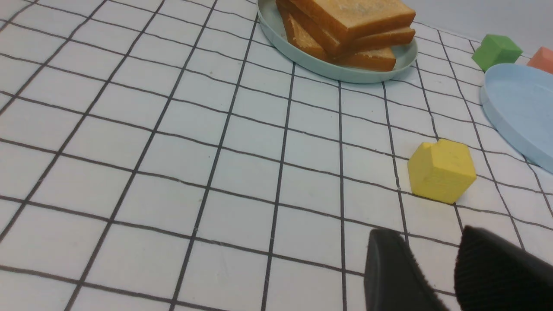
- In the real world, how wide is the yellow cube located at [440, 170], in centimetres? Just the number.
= 5.2
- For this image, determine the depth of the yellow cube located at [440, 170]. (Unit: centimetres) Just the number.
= 28.4
